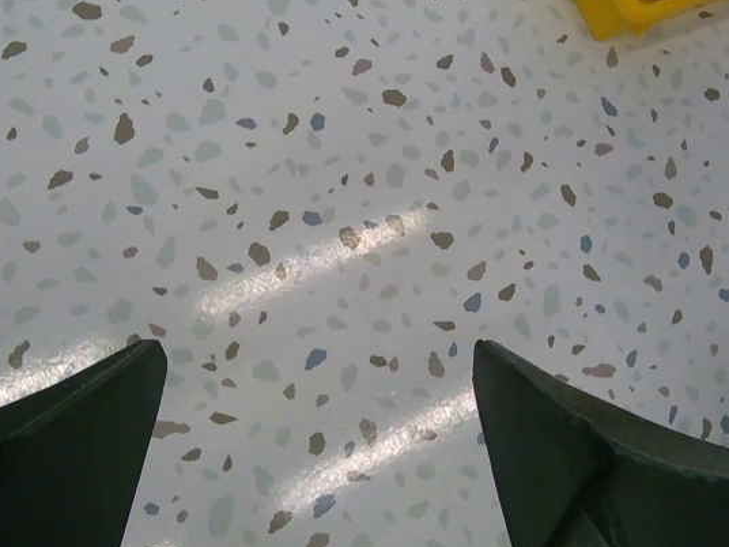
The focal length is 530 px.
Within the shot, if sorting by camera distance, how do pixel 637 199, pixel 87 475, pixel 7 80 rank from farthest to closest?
pixel 637 199 > pixel 7 80 > pixel 87 475

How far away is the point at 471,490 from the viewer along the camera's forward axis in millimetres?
404

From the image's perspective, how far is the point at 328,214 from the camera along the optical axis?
415 millimetres

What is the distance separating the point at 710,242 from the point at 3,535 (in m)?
0.568

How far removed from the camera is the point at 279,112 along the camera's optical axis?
0.420 meters

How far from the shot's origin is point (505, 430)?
121mm

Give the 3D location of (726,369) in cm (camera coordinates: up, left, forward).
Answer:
(-8.5, -32.1, 47.8)

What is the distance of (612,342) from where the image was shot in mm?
455

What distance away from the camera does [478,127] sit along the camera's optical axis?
18.14 inches

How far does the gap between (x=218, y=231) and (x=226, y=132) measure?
0.080 meters

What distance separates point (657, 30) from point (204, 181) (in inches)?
18.41

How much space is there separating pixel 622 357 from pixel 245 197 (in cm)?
33.9

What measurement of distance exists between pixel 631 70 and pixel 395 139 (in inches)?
10.18

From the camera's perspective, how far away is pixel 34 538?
84 millimetres

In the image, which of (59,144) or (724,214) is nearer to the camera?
(59,144)

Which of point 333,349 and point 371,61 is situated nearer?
point 333,349

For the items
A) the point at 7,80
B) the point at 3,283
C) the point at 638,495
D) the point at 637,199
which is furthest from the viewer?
the point at 637,199

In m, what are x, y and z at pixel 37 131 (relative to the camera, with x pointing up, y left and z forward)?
(0.104, 0.239, 0.373)

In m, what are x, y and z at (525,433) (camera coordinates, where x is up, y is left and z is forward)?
(-0.032, -0.032, 0.108)

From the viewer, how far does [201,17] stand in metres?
0.418

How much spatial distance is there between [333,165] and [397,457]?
0.230 metres

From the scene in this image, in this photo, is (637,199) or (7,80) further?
(637,199)

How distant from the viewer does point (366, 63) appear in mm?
446
